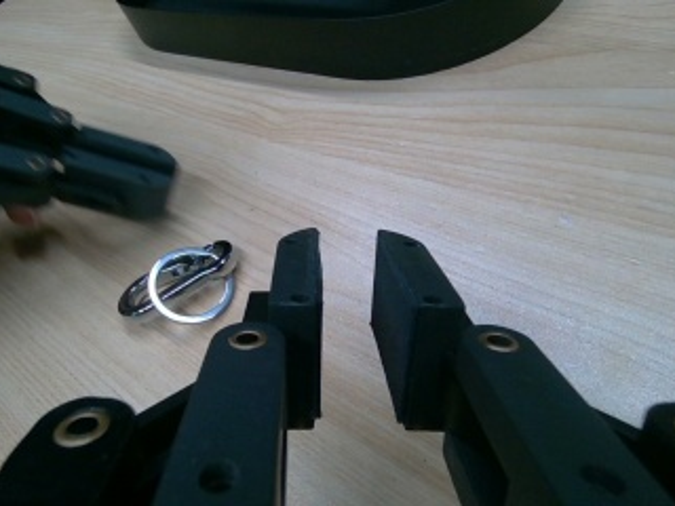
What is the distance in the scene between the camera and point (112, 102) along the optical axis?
27.3 centimetres

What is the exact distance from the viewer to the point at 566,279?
13.6 centimetres

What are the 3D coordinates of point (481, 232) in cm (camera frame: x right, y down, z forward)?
(4.7, -0.7, 15.3)

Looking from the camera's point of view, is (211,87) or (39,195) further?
(211,87)

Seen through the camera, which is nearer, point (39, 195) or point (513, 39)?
point (39, 195)

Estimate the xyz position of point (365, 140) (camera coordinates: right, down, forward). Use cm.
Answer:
(1.2, -4.7, 19.3)

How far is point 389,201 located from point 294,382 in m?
0.104

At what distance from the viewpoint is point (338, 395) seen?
5.22 inches

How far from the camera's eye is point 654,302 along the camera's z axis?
0.415ft

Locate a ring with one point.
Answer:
[180,281]

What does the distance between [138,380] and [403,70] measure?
16.8cm

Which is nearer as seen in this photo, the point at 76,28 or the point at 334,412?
the point at 334,412

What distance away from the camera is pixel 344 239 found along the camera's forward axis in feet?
0.543

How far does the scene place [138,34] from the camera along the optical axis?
319 millimetres

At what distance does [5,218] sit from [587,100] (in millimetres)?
277

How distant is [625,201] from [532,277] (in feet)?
0.129

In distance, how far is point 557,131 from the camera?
169 millimetres

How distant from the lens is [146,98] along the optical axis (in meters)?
0.264
